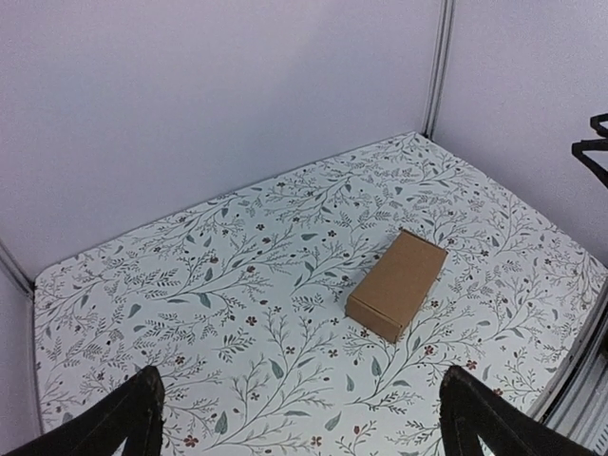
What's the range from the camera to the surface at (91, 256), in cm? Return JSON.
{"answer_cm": 58.5}
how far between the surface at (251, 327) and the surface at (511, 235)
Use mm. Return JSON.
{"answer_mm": 572}
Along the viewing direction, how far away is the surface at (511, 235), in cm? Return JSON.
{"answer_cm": 61.0}
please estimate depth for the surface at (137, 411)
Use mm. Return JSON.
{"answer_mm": 74}
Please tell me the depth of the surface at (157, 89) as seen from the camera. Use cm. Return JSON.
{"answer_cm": 51.2}
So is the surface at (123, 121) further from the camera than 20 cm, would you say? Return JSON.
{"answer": true}
